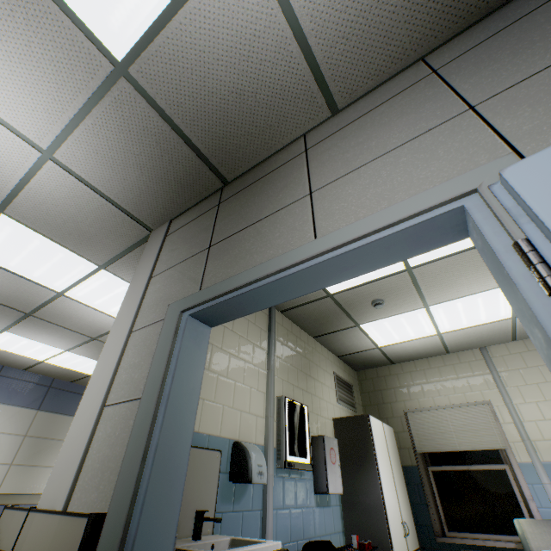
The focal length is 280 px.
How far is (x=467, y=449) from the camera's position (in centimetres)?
428

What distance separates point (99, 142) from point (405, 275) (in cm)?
330

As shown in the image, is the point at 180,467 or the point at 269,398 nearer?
the point at 180,467

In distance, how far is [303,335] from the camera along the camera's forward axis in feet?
14.5

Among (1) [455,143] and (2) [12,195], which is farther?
(2) [12,195]

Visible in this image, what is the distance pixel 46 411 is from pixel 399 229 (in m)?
8.33

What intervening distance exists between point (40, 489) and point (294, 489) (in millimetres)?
6207

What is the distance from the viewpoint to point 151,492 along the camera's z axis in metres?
1.16

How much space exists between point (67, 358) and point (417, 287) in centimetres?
651

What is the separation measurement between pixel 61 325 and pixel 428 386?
6.40m

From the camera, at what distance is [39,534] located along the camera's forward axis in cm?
131

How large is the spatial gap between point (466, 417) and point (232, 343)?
4208 mm

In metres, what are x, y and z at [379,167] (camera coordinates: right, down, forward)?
(0.52, -0.54, 1.38)

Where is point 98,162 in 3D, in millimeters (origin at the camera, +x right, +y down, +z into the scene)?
(-1416, -906, 2205)

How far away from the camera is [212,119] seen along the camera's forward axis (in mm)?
1940

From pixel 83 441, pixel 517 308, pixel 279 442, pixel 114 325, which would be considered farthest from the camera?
pixel 279 442

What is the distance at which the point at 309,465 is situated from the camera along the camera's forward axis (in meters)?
3.14

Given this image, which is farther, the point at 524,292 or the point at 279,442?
the point at 279,442

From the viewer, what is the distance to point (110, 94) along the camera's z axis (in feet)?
5.99

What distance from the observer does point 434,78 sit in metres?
1.50

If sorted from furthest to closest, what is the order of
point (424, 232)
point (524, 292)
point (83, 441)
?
point (83, 441) > point (424, 232) > point (524, 292)

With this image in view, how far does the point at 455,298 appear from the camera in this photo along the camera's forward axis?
12.1 feet

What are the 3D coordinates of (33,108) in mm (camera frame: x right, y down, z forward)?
(-1673, -1150, 1901)
